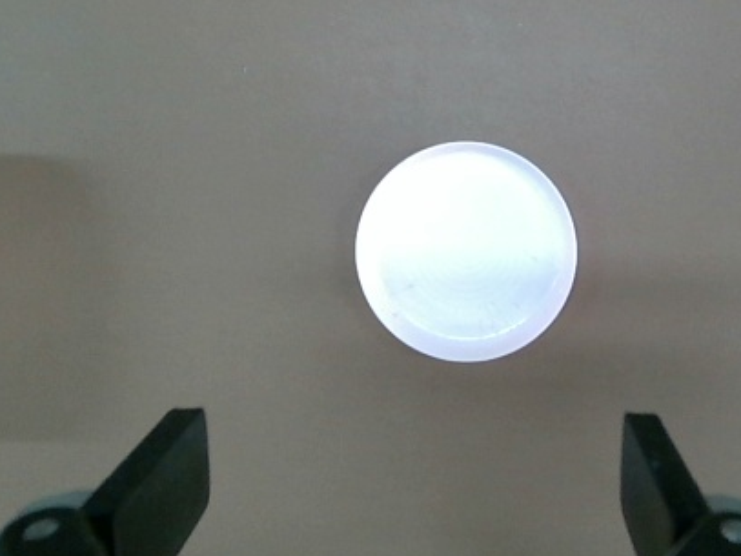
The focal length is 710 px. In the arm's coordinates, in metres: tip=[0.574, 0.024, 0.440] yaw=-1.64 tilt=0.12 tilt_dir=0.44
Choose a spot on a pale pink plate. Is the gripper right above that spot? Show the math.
Pale pink plate: pixel (466, 252)
Where the gripper would land: (481, 238)
Gap right in the picture ≈ -0.013 m
Gap up in the picture ≈ -0.012 m
Picture right, in the arm's axes = (cos(yaw), sin(yaw)) = (cos(-1.64), sin(-1.64)) = (-0.069, -0.998)
Picture up, in the arm's axes = (-sin(yaw), cos(yaw)) = (0.998, -0.069)
Move = gap right · picture right + gap up · picture up = -0.013 · (-0.069, -0.998) + (-0.012) · (0.998, -0.069) = (-0.011, 0.014) m
Target = tip + move = (0.574, 0.024) + (-0.011, 0.014) = (0.563, 0.038) m
Length of the move = √((-0.011)² + 0.014²) = 0.018 m
Lined up (within 0.02 m)? 0.018 < 0.02, so yes
